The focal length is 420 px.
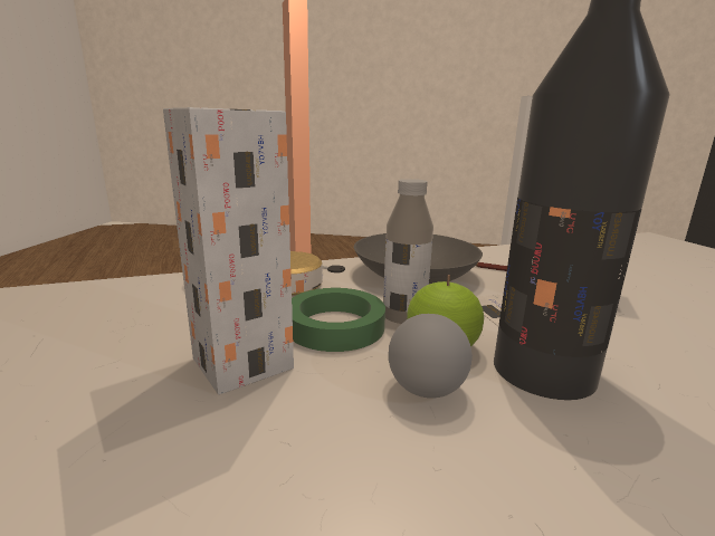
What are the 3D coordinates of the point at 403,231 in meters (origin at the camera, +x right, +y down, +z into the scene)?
(0.048, -0.037, 0.434)

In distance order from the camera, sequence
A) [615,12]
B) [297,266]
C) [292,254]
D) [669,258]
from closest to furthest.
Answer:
[615,12]
[297,266]
[292,254]
[669,258]

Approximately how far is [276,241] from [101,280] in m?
0.37

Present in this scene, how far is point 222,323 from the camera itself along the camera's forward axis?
0.32 meters

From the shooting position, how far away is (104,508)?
239 mm

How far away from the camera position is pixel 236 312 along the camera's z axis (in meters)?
0.33

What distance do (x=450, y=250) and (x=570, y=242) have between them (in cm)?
34.8

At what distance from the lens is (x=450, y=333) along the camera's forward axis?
318mm

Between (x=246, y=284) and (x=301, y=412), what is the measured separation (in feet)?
0.35

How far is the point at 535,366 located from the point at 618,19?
0.25 m

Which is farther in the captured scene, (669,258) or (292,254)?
(669,258)

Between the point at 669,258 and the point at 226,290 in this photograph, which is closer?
the point at 226,290

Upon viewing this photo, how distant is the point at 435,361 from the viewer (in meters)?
0.31

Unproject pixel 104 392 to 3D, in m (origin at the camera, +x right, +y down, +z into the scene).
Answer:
(-0.204, 0.100, 0.339)

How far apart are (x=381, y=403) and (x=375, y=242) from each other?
0.36 meters

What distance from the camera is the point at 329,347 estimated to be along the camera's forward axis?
1.330ft

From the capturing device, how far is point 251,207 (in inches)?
12.25

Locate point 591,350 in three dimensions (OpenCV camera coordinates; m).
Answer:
(0.183, 0.064, 0.330)

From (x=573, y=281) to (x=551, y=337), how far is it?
49 mm

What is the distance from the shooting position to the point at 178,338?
42.4cm

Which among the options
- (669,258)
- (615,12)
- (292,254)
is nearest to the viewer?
(615,12)

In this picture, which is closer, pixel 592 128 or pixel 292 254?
pixel 592 128

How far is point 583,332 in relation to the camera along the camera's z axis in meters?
0.32
